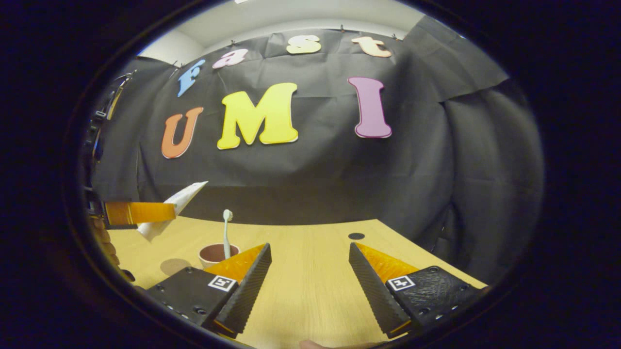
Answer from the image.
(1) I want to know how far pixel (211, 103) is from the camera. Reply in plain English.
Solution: The z-distance from the camera to pixel (211, 103) is 568 mm.
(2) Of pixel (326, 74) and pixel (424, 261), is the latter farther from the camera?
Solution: no
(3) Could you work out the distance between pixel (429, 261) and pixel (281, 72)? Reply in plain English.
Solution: The straight-line distance between pixel (429, 261) and pixel (281, 72) is 958 mm.
